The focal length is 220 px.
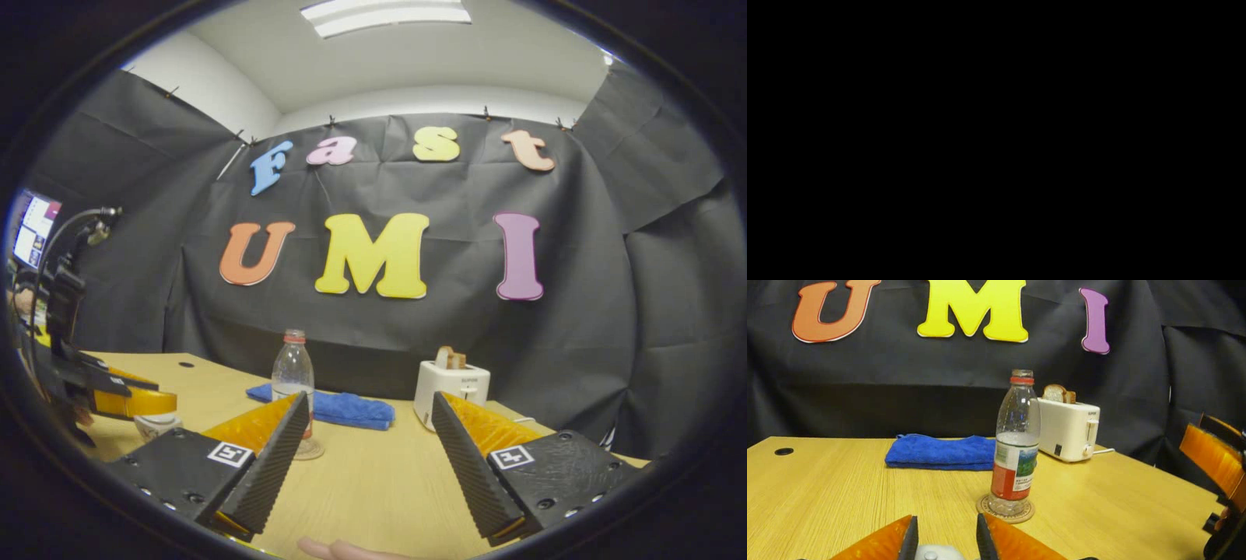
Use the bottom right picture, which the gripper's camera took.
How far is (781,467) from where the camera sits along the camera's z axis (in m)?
0.290

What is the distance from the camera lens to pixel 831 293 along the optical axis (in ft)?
1.488

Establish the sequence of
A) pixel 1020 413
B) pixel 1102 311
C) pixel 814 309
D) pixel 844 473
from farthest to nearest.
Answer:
1. pixel 1102 311
2. pixel 814 309
3. pixel 844 473
4. pixel 1020 413

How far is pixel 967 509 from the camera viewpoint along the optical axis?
0.297 meters

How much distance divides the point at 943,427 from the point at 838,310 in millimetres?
552

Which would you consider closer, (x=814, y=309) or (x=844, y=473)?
(x=844, y=473)

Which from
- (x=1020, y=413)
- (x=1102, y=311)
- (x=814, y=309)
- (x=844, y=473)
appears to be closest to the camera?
(x=1020, y=413)

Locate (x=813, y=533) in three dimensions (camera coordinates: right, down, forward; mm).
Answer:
(-208, 158, 159)

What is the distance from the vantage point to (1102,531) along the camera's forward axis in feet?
0.821

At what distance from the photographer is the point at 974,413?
2.143 feet

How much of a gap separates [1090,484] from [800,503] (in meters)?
0.518

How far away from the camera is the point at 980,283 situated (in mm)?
588

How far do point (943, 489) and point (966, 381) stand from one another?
377mm

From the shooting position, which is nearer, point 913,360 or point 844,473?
point 844,473

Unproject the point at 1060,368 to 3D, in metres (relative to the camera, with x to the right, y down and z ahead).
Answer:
(0.221, -0.195, 0.709)

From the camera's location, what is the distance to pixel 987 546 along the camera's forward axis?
3.92 inches

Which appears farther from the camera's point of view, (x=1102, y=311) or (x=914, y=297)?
(x=1102, y=311)

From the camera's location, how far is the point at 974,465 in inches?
18.12

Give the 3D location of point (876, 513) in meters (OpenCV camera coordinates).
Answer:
(-0.160, 0.149, 0.245)

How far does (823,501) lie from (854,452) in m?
0.239

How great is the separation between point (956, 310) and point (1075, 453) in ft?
1.832

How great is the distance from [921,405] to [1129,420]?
2.485 ft

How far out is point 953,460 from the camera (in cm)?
45.0
